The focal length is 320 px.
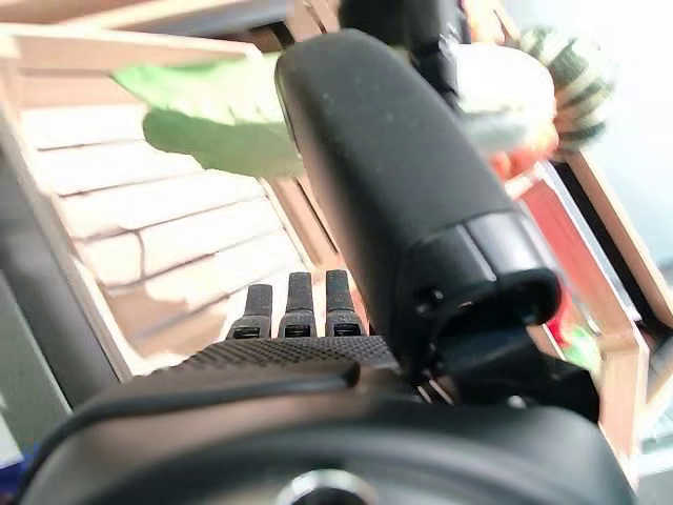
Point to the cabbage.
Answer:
(209,115)

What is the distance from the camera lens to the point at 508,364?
0.055 m
